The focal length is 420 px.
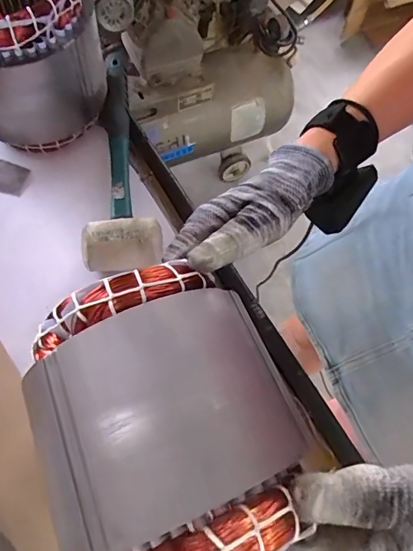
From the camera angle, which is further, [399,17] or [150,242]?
[399,17]

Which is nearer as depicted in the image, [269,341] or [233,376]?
[233,376]

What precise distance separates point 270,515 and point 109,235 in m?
0.243

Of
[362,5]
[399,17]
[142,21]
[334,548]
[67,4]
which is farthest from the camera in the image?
[399,17]

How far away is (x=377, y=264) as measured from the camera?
0.479 meters

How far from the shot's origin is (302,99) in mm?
1840

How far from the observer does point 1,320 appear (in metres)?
0.378

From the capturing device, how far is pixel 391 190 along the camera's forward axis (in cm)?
47.7

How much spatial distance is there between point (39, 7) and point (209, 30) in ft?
3.836

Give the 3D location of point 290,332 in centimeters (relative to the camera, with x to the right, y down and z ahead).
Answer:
(14.6, 9.6, 76.9)

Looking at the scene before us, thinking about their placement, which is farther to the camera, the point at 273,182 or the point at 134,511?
the point at 273,182

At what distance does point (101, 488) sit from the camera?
0.202 meters

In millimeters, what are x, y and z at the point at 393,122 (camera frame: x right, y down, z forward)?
(149, -123, 338)

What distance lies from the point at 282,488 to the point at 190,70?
100.7cm

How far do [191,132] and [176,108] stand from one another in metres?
0.097

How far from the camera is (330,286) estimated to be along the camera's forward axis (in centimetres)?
56.6

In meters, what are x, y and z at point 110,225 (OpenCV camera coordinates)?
(-0.088, -0.046, 0.377)

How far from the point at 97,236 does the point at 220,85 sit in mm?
926

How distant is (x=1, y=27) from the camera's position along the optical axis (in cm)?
30.8

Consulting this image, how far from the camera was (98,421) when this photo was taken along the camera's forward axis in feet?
0.696

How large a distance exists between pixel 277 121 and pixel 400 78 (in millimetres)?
1017

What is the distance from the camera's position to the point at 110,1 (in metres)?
0.724

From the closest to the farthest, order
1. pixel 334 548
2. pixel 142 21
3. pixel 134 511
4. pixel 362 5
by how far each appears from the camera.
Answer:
1. pixel 134 511
2. pixel 334 548
3. pixel 142 21
4. pixel 362 5
